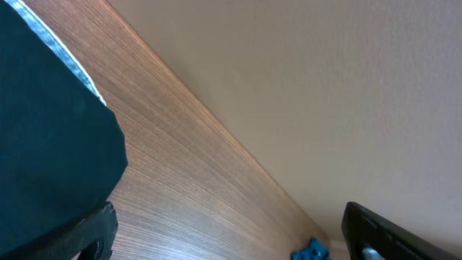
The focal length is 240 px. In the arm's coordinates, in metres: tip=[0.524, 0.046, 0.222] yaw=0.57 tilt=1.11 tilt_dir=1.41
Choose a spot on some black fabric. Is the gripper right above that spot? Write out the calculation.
Black fabric: at (63, 157)
Spot straight below the gripper: (71, 203)
Offset right in the picture ≈ -0.014 m
Offset up in the picture ≈ 0.034 m
Picture right, in the arm's axes = (cos(yaw), sin(yaw)) = (cos(0.57), sin(0.57)) = (0.842, 0.540)
Picture up, in the arm's axes = (-sin(yaw), cos(yaw)) = (-0.540, 0.842)
Move = offset right × picture right + offset up × picture up = -0.014 × (0.842, 0.540) + 0.034 × (-0.540, 0.842) = (-0.030, 0.021) m
Goal = tip + move = (0.524, 0.046) + (-0.030, 0.021) = (0.494, 0.067) m
Length of the move = √((-0.030)² + 0.021²) = 0.037 m
Lined up (within 0.02 m)? 0.037 ≥ 0.02, so no
